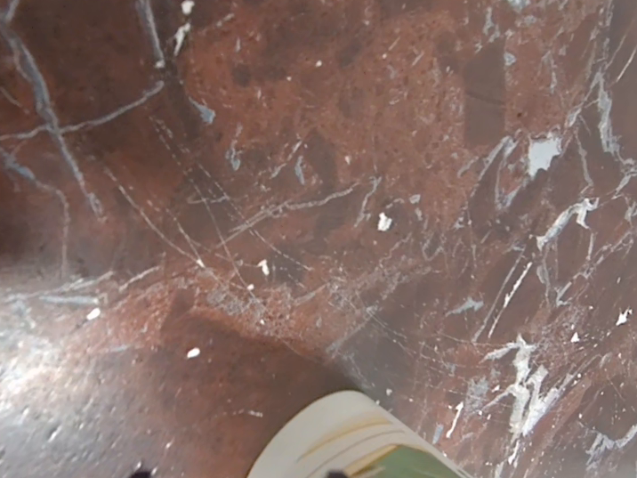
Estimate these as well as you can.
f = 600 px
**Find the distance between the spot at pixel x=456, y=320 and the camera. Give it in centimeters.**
Roughly 22.6 centimeters.

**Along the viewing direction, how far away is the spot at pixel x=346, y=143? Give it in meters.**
Roughly 0.153 meters.

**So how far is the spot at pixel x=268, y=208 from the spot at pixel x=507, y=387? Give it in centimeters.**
Roughly 17.5 centimeters.

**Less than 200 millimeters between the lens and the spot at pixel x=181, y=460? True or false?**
True.

